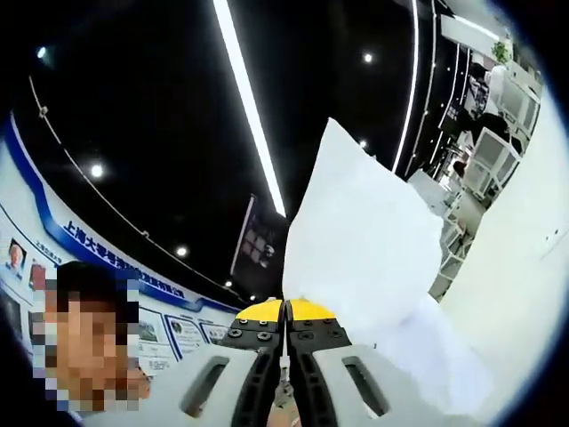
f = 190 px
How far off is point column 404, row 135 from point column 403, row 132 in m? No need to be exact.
0.1
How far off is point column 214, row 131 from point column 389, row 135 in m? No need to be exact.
3.4
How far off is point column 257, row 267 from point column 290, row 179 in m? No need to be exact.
2.2
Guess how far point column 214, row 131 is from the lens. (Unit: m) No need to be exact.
1.8
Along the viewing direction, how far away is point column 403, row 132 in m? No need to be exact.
3.3
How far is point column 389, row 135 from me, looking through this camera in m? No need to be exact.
3.3
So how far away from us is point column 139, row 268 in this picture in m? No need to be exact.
1.7
